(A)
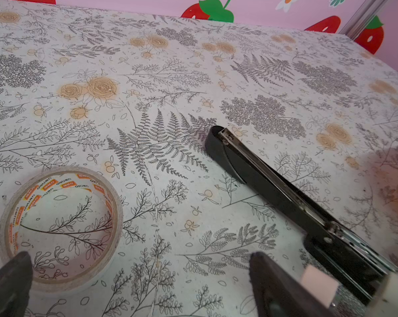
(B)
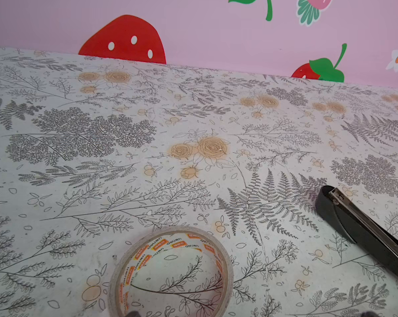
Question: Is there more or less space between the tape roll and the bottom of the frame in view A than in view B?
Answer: more

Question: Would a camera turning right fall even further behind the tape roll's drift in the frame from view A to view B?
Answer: no

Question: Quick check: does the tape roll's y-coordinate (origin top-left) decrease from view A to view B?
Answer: no

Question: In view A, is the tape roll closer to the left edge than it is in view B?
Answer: yes

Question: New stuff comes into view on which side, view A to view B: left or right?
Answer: left

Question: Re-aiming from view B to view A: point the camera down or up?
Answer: down

